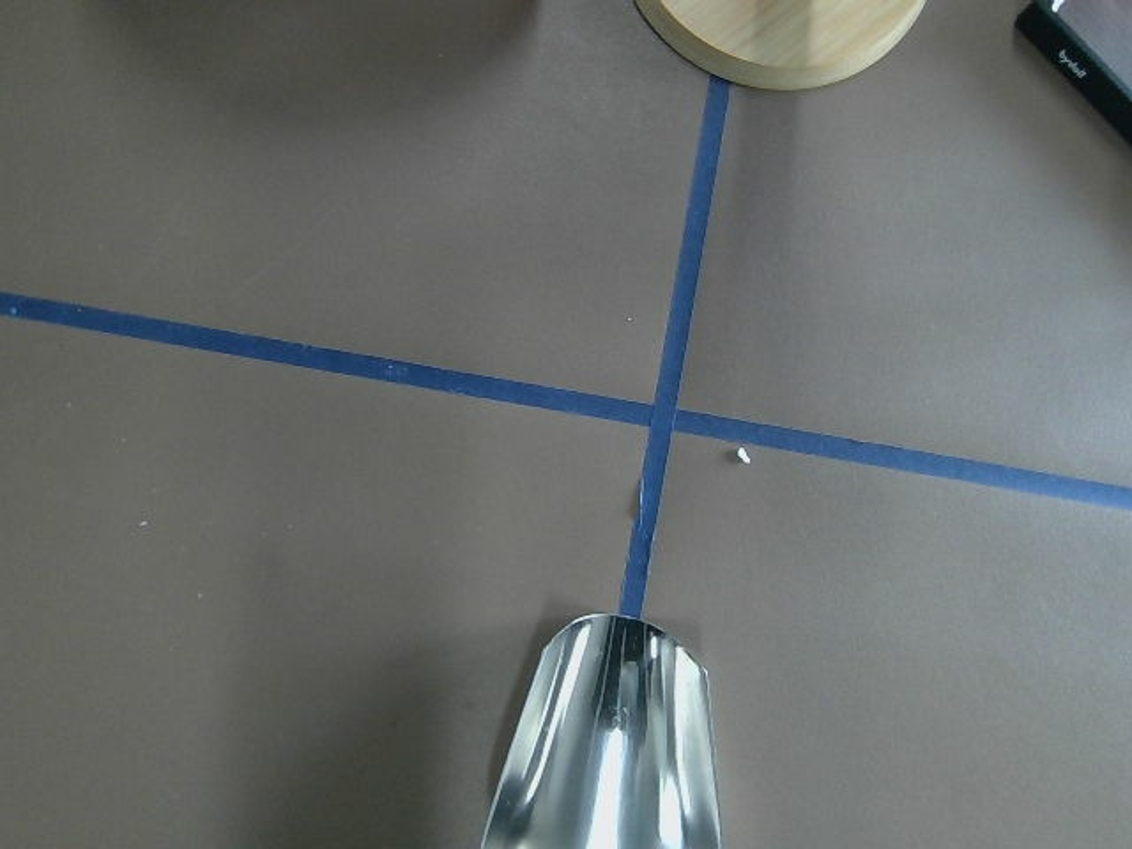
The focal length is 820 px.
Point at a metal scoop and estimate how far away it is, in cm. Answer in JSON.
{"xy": [611, 759], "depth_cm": 33.4}
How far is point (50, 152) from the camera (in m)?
0.357
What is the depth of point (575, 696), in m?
0.341
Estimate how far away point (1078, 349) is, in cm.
37.7
